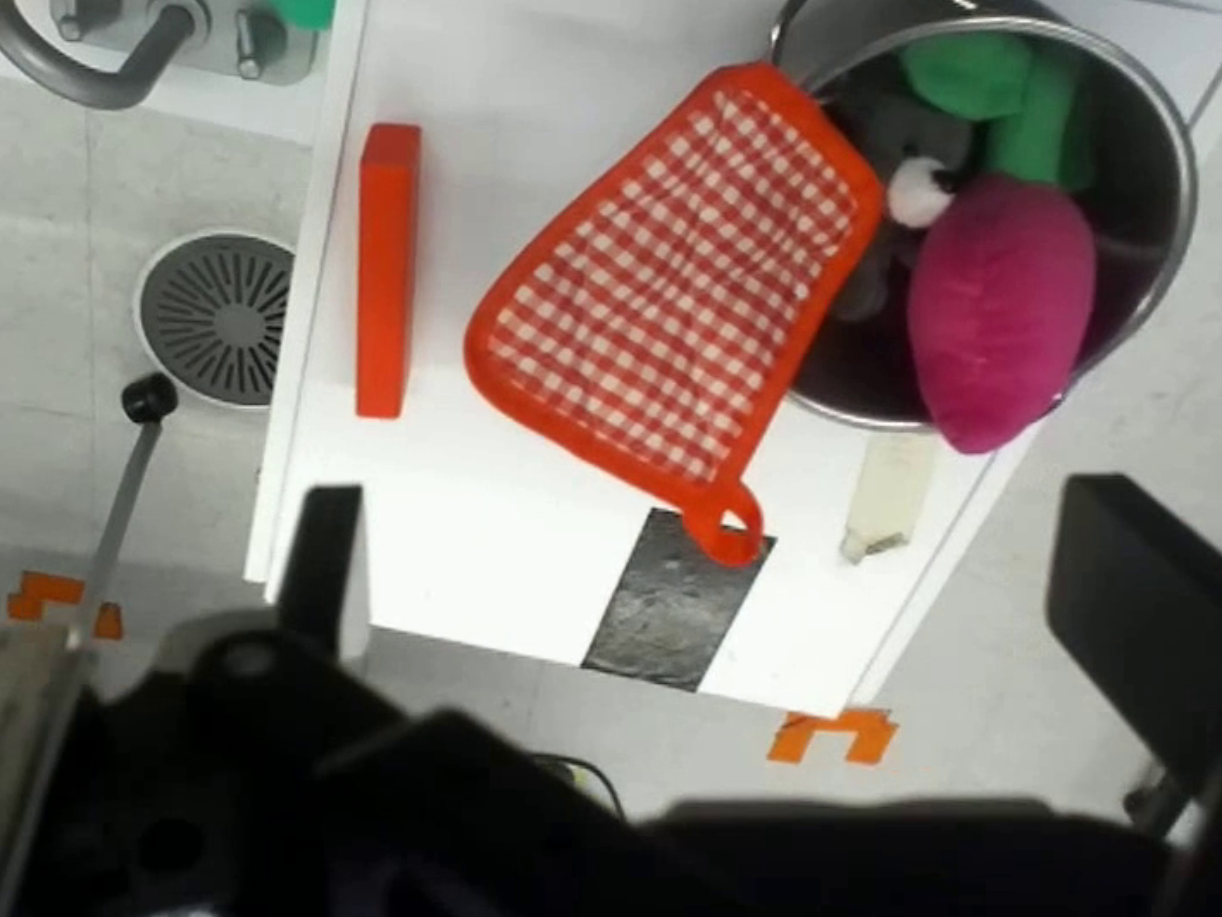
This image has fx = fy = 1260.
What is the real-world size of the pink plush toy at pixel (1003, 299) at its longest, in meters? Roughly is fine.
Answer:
Roughly 0.07 m at its longest.
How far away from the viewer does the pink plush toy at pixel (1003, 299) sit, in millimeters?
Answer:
The depth is 322 mm.
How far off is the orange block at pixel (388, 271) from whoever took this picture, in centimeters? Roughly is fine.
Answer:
That's 38 cm.
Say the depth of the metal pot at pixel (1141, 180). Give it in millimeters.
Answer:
Estimated at 335 mm.
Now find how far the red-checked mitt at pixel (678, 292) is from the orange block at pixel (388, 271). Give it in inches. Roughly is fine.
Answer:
Best guess: 4 in.
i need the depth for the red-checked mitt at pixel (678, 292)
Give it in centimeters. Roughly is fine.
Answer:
Its depth is about 33 cm.
